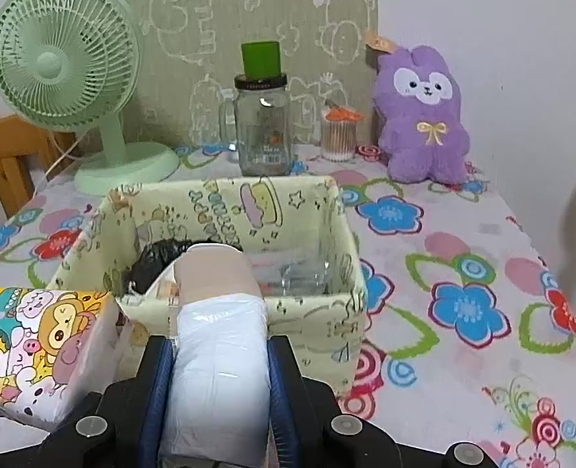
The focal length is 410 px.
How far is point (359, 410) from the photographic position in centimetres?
25.9

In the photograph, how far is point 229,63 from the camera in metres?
0.62

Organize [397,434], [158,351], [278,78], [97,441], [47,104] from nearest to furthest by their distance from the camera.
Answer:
[97,441] < [158,351] < [397,434] < [47,104] < [278,78]

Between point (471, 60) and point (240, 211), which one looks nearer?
point (240, 211)

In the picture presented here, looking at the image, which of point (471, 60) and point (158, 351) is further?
point (471, 60)

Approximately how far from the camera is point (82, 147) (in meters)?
0.70

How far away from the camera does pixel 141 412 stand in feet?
0.25

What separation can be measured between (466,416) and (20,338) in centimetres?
27.5

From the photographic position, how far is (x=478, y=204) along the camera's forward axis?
501mm

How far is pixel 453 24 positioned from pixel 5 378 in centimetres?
70.4

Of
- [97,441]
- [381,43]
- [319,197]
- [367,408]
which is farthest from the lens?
[381,43]

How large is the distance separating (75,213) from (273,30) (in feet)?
1.35

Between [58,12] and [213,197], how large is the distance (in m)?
0.31

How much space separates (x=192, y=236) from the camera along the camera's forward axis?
353 millimetres

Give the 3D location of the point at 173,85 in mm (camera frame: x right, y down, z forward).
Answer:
(-188, -255, 639)

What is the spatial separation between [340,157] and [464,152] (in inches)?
7.50

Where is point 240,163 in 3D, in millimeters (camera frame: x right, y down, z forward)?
(-65, -99, 564)

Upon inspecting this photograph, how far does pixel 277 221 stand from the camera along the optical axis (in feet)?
1.15

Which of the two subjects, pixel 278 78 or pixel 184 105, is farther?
pixel 184 105

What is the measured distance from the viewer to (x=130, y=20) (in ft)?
1.34

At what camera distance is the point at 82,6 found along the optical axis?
0.37 meters

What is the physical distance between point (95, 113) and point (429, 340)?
462 mm

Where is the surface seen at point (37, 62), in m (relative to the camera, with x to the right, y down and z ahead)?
(-0.290, -0.212, 0.389)
